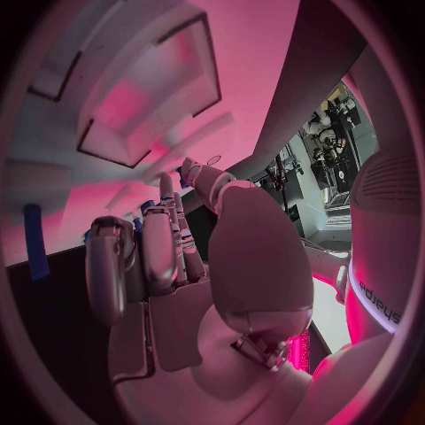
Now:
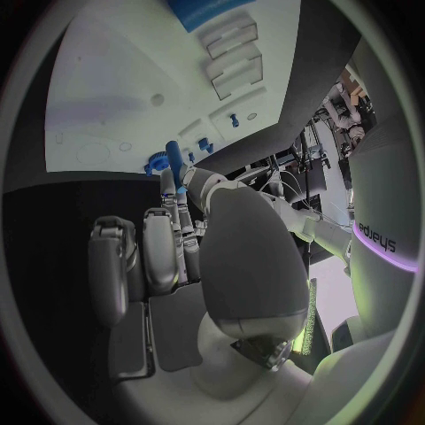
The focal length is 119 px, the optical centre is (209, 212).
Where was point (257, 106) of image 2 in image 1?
[219, 146]
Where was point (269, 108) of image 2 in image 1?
[240, 142]
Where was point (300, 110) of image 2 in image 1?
[280, 133]
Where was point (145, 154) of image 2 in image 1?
[78, 233]
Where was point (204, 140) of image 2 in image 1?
[148, 204]
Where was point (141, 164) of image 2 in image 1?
[80, 239]
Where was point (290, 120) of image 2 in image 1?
[267, 147]
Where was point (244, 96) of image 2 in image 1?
[194, 136]
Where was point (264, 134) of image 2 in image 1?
[235, 167]
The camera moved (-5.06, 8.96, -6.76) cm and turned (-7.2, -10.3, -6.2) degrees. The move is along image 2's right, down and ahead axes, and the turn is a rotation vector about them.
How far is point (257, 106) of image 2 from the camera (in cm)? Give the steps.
Same point in image 1: (219, 146)
Lens distortion: too large to triangulate
Estimated depth ~ 18.9 cm
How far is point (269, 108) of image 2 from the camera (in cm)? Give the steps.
Same point in image 1: (240, 142)
Lens distortion: too large to triangulate
Estimated depth ~ 20.6 cm
